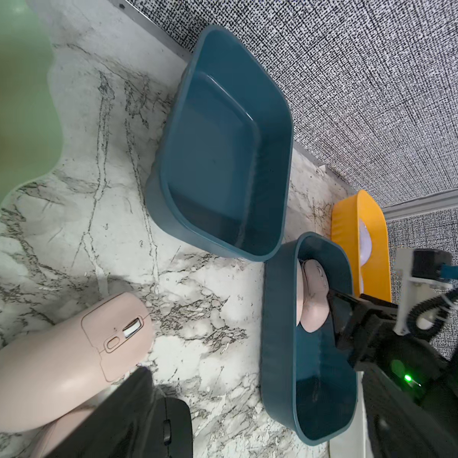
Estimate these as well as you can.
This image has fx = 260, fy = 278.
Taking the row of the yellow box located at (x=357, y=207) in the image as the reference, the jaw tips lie below it.
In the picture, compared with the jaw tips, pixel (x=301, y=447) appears lower.
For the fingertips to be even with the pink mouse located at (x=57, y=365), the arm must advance 5.2cm.
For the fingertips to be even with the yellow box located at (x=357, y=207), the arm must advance 38.9cm.
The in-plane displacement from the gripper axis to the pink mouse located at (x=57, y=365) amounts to 12.8cm left and 6.1cm down.
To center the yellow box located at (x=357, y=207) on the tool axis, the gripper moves 20.0cm right and 9.0cm down.
